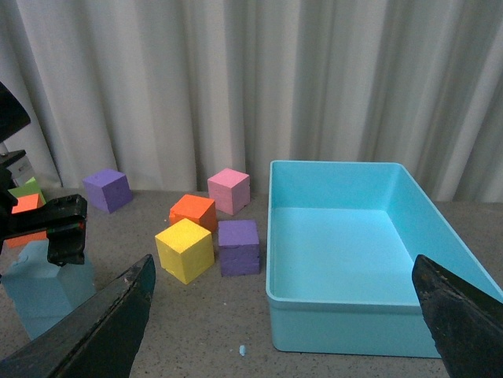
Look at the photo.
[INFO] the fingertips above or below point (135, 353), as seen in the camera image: above
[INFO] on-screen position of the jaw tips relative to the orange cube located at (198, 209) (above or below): below
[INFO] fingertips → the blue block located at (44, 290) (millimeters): 334
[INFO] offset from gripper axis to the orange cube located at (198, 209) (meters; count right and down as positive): [-0.099, 0.215]
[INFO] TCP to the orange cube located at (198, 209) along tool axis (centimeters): 36.3
